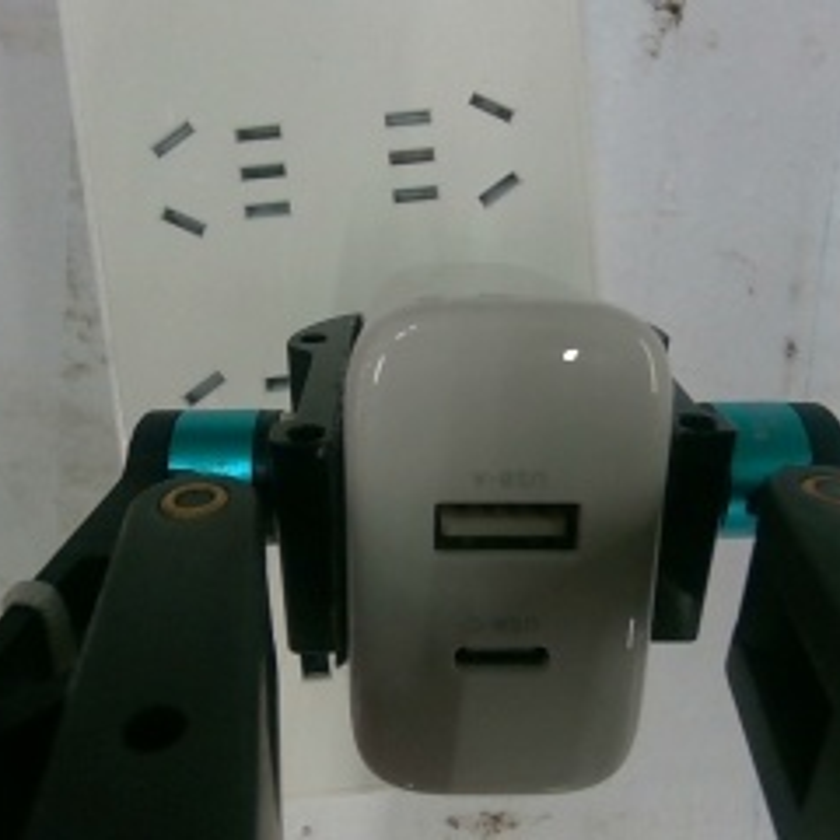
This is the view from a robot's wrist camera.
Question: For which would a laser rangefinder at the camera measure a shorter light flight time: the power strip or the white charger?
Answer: the white charger

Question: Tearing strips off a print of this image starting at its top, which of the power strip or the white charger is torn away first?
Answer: the power strip

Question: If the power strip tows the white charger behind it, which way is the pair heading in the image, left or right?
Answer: left

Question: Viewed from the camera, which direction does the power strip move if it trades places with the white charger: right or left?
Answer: right

